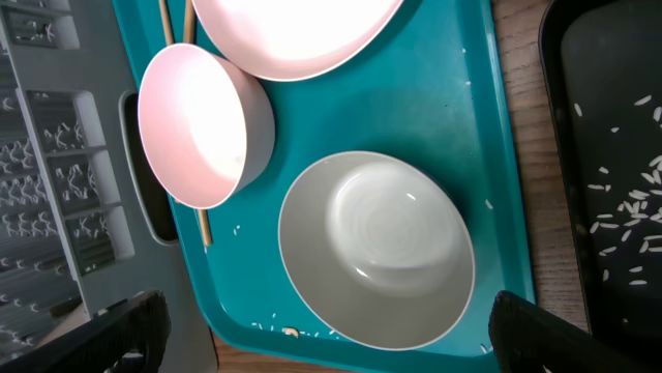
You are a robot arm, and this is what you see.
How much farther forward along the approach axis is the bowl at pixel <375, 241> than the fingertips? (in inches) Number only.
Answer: 4.9
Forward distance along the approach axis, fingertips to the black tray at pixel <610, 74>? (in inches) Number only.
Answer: 3.7
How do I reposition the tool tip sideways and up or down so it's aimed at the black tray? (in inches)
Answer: right 5.2, up 2.1
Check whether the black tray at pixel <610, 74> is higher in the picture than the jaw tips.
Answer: yes
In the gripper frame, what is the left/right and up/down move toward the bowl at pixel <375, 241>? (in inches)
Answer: right 1.3, down 2.4
